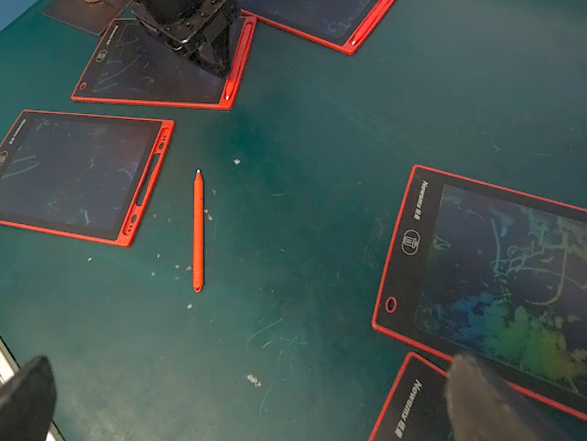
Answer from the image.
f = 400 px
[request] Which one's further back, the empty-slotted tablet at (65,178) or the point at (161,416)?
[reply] the empty-slotted tablet at (65,178)
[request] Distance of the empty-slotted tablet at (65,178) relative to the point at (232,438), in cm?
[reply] 30.5cm
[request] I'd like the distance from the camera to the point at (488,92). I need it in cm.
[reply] 42.2cm
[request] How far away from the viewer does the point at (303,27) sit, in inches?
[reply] 19.2in
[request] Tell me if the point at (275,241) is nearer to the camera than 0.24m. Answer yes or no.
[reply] no
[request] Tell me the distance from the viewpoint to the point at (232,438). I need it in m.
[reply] 0.321m
